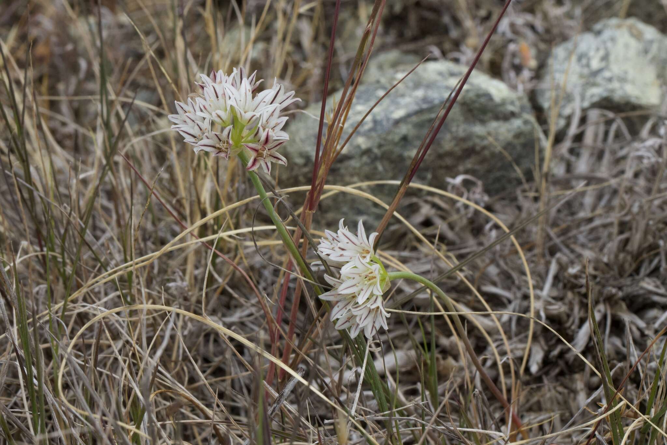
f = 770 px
Is the green stalk near (318, 289) or is the gray rock near (411, 126) the farther one from the camera?
The gray rock
Can you estimate how far the gray rock near (411, 126) is from the curved green stem near (462, 336)?
Approximately 17.3 cm
The curved green stem near (462, 336) is how far from the camera?
Approximately 25.8 cm
How far do you reckon the point at (406, 96) is from the green stalk near (318, 289)?
Approximately 19.7 cm
Please tell me the depth of the white flower cluster near (235, 118) as seen from the camera.
Approximately 23.4 cm
Which one's further back, the point at (44, 49) or the point at (376, 160)?
The point at (44, 49)
How far does the point at (583, 340) lie from the point of view of this shot?
Approximately 33.4 cm
